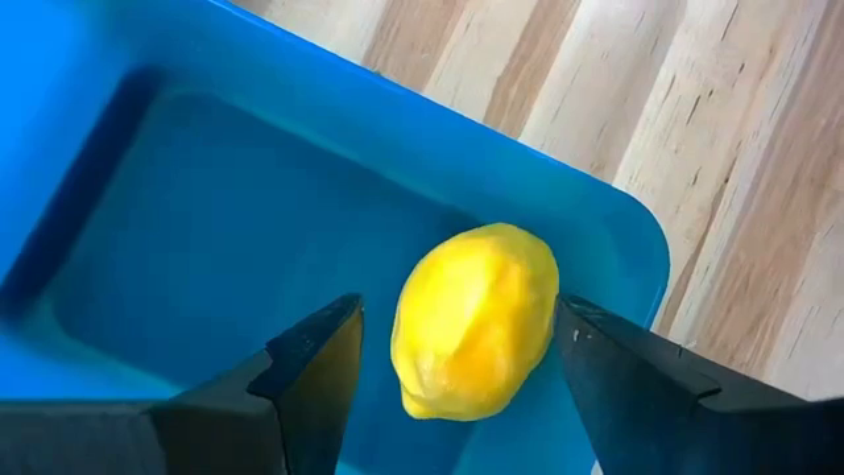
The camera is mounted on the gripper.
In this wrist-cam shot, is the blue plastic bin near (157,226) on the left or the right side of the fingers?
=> Left.
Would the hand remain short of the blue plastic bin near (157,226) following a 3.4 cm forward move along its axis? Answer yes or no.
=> Yes.
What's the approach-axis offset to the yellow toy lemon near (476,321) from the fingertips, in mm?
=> 6 mm.
